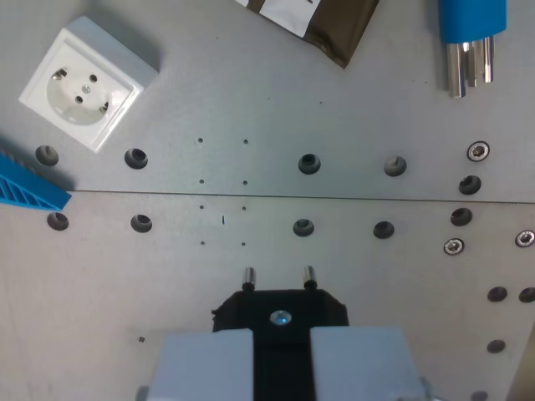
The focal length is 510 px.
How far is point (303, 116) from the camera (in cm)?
39.3
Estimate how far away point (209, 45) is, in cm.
36.7
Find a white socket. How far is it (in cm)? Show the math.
Position in the image: (88, 81)
Edges: (54, 124), (117, 42)
Size in pixels = sqrt((117 - 54)^2 + (124 - 42)^2) = 103 px
True size ≈ 7.2 cm
Distance from the camera = focal length * true size / size in pixels = 510 * 7.2 / 103 = 35.7 cm
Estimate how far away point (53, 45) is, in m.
0.32
